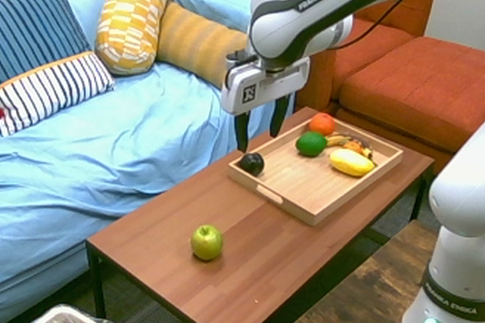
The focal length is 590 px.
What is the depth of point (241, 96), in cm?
102.1
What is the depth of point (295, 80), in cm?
111.0
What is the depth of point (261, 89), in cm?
105.2
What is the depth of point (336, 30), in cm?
91.5
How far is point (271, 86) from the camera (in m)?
1.07
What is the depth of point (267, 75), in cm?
104.6
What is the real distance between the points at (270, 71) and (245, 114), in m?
0.09
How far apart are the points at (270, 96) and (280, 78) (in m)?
0.04
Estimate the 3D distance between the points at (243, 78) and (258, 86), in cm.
5.1
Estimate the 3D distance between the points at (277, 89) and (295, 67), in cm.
5.6
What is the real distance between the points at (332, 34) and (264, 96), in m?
0.19
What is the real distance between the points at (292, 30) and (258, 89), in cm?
21.1
